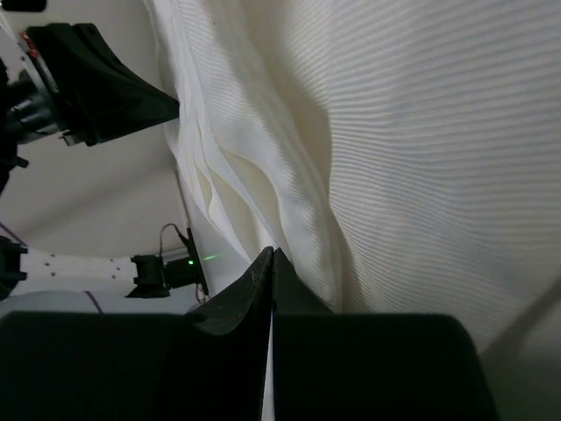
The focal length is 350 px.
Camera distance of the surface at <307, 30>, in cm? 11.1 cm
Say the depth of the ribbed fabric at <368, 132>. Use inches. 3.7 in
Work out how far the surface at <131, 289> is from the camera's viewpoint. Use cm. 67.5 cm
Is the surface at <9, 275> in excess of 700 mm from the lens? no
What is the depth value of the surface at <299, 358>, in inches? 1.2 in
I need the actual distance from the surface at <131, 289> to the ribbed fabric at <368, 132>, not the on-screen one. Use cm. 69.3 cm
